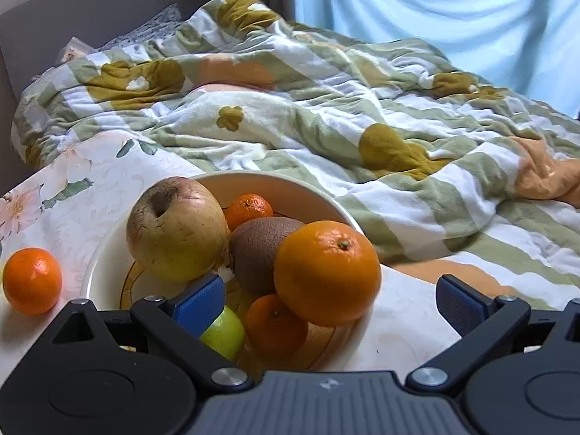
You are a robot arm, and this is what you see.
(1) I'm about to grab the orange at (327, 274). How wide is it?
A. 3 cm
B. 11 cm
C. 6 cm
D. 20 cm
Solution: C
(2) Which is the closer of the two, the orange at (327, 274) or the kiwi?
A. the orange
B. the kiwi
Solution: A
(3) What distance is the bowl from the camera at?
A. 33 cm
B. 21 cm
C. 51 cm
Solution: B
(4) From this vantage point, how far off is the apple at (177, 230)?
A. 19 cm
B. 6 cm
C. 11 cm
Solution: A
